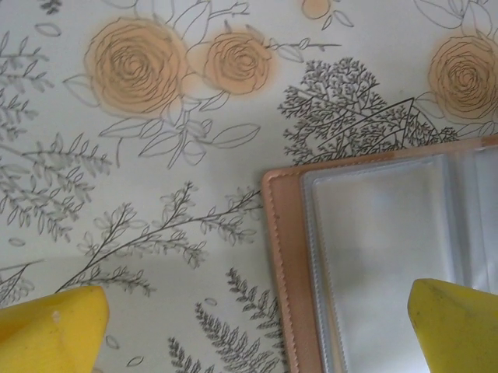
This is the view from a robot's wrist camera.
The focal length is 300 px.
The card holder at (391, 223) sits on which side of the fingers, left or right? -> Right.
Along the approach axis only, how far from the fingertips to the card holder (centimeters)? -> 4.0 cm.
